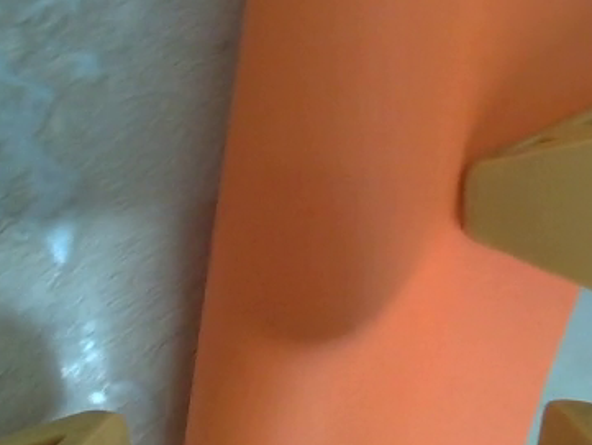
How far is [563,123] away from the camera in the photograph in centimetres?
11.9

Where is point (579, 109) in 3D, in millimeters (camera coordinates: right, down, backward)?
(56, -22, -123)

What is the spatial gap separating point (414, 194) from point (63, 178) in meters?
0.06

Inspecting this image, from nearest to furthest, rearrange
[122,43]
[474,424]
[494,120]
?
1. [122,43]
2. [494,120]
3. [474,424]

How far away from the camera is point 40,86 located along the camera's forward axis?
86 mm

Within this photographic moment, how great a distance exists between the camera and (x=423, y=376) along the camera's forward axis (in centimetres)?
12.4

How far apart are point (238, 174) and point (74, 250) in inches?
1.07

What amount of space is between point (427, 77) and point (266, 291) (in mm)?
43

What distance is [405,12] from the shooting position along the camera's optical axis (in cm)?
9.5

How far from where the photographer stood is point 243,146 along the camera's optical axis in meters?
0.10

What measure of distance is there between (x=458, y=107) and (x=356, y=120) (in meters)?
0.02

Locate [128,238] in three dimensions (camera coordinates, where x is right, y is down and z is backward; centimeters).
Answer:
(-2.6, 0.2, -10.1)

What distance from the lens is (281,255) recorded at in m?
0.10

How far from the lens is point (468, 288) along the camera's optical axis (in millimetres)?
125

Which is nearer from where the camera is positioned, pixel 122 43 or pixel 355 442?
pixel 122 43

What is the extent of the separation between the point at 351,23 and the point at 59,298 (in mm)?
59

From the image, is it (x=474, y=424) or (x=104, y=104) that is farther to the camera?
(x=474, y=424)

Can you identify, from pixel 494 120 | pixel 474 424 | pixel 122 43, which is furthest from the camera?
pixel 474 424

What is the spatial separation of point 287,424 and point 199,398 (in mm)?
16

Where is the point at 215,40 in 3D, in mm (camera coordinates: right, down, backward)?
(-13, -29, -102)

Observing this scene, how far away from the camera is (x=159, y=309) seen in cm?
10.9

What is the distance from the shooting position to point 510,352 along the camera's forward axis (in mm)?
136
